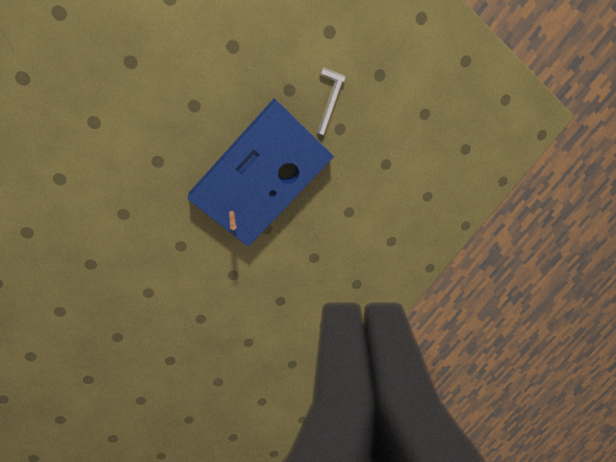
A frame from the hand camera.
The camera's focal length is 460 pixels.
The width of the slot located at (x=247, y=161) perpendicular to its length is 0.7 centimeters.
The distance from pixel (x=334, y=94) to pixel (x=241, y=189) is 11.1 centimeters.
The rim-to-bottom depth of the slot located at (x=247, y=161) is 0.3 centimeters.
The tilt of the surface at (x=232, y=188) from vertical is 90 deg.
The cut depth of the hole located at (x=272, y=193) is 0.7 centimeters.
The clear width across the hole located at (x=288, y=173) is 1.8 centimeters.
